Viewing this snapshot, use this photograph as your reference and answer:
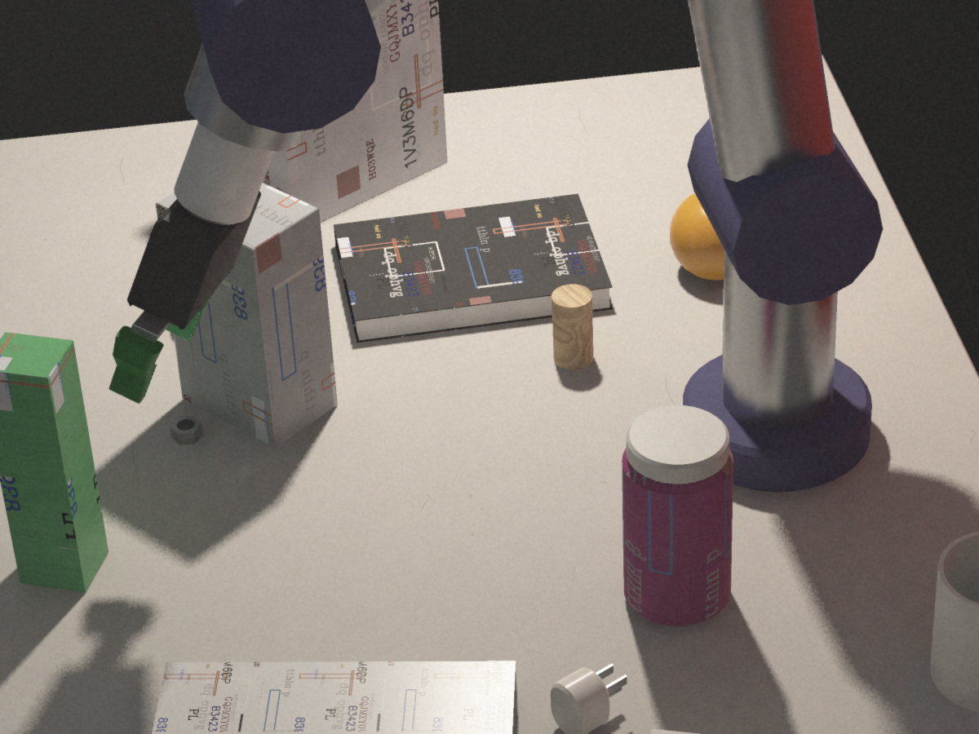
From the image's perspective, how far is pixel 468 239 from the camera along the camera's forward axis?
1.970m

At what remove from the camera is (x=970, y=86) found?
3.929 metres

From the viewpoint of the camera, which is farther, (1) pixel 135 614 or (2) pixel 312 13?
(1) pixel 135 614

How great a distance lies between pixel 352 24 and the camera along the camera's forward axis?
147.2 cm

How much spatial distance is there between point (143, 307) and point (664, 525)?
1.121 feet

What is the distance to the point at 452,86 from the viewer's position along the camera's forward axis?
157.17 inches

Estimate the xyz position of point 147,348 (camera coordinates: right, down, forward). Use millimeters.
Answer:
(-204, -11, 1563)

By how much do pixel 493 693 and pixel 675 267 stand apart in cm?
50.3

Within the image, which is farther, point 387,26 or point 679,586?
point 387,26

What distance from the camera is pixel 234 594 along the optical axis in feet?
5.528

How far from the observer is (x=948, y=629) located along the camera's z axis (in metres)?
1.553

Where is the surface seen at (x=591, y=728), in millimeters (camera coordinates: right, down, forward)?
(61, 216, 1559)

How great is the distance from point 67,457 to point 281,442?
8.31 inches

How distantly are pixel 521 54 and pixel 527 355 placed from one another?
7.323 ft

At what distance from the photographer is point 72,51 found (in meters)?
4.127

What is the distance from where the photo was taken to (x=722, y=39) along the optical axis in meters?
1.570

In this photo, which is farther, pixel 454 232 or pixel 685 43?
pixel 685 43
